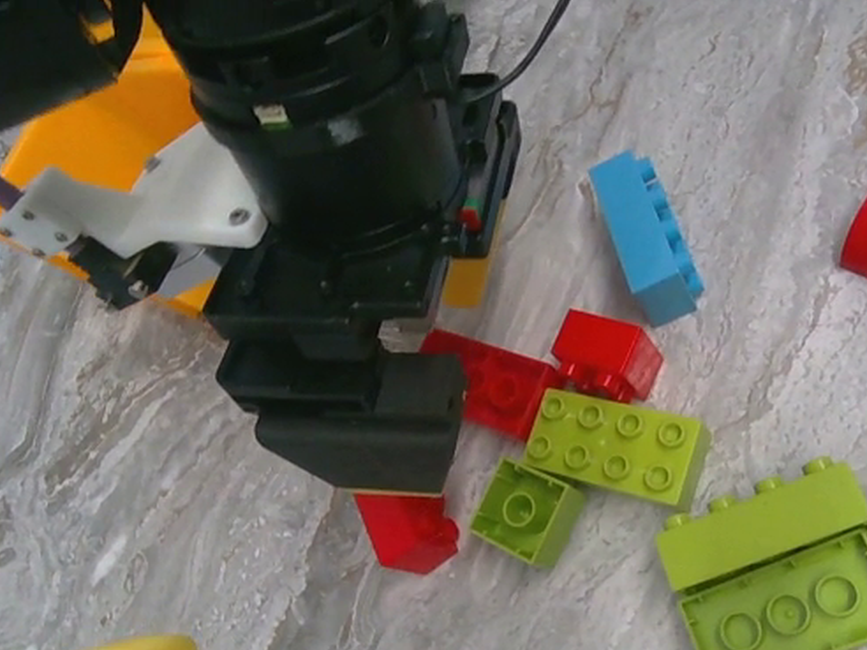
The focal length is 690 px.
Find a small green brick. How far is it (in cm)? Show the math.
Position in the image: (638, 451)
Opposite edges: (537, 422), (701, 468)
Span in the image = √((701 - 537)² + (468 - 422)²) = 170 px
Physical span ≈ 6.4 cm
Distance = focal length · physical span / span in the image = 690 · 6.4 / 170 = 26.0 cm
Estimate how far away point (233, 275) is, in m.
0.185
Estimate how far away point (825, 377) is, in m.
0.247
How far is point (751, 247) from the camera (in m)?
0.275
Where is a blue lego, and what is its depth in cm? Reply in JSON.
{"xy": [658, 266], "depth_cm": 25.4}
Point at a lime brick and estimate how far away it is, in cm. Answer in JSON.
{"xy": [822, 601], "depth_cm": 21.4}
